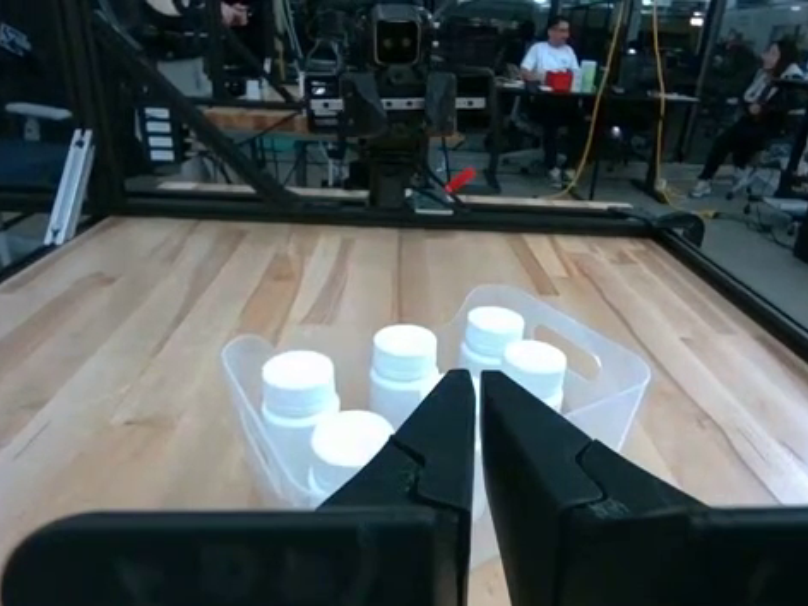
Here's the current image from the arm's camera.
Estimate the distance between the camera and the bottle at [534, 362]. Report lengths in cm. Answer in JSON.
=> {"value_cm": 30.2}
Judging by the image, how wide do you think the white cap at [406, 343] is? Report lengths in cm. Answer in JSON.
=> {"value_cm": 3.5}
